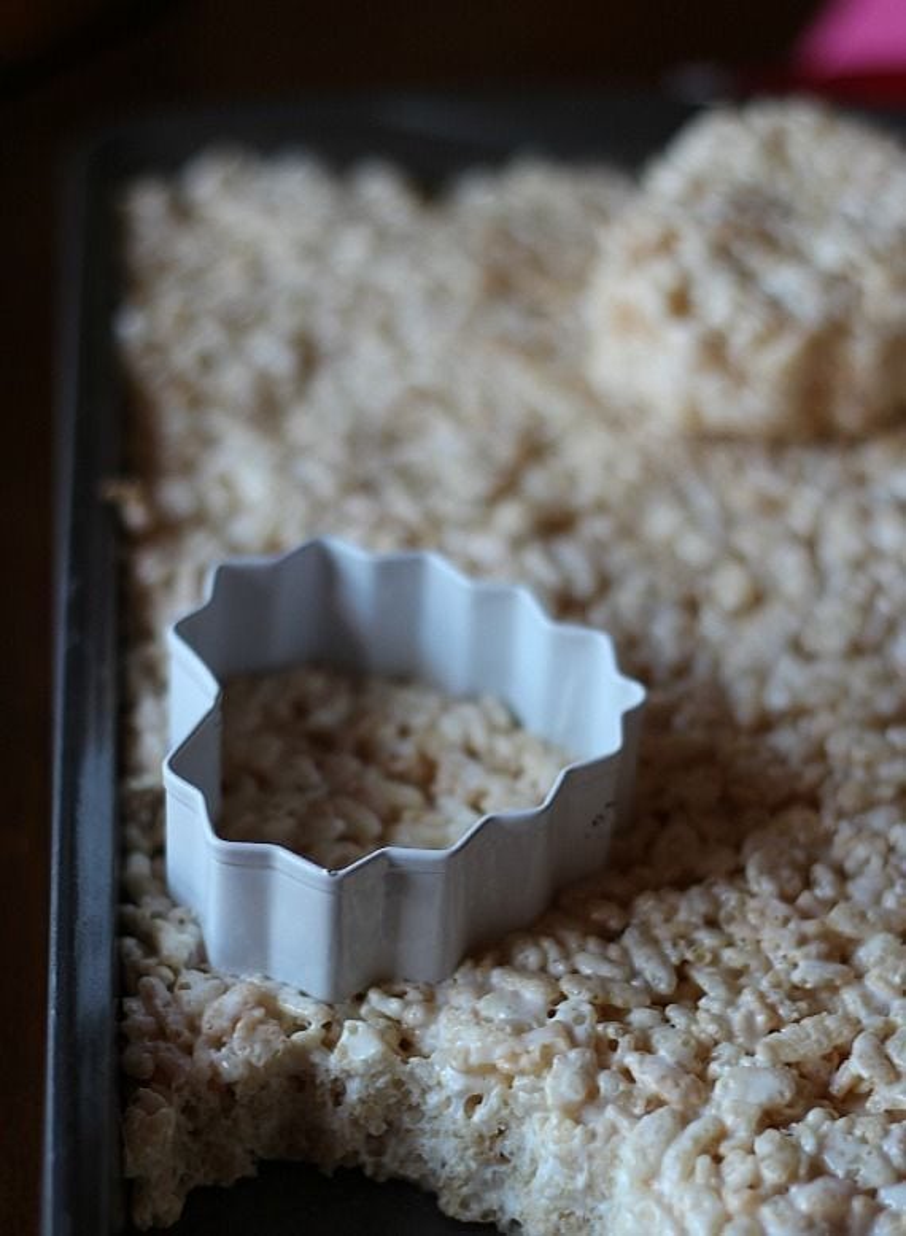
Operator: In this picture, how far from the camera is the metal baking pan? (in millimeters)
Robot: Roughly 469 mm
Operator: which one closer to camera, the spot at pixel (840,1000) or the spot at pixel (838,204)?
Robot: The spot at pixel (840,1000)
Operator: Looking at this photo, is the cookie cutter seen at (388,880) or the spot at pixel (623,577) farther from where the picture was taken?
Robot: The spot at pixel (623,577)
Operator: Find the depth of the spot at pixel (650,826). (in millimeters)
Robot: Roughly 445 mm
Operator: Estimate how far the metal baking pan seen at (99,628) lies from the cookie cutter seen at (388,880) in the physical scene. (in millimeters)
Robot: Roughly 83 mm
